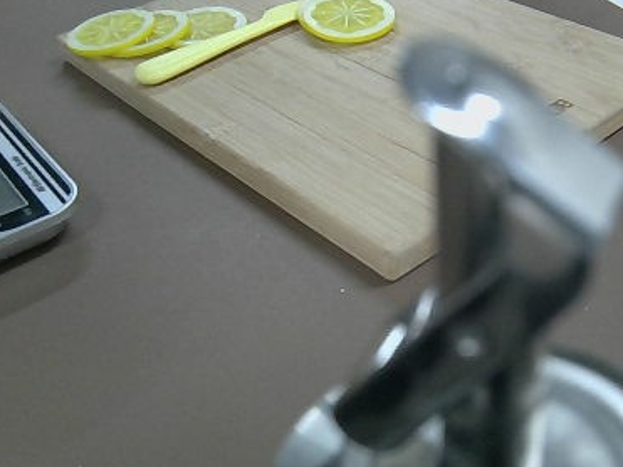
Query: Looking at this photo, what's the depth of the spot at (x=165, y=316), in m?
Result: 0.343 m
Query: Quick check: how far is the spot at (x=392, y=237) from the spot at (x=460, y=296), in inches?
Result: 9.3 in
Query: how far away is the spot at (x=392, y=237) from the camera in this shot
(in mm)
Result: 343 mm
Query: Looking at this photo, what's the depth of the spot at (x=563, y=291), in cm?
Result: 9.8 cm
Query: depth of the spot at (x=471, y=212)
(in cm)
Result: 10.2 cm
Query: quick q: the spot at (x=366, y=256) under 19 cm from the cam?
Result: no
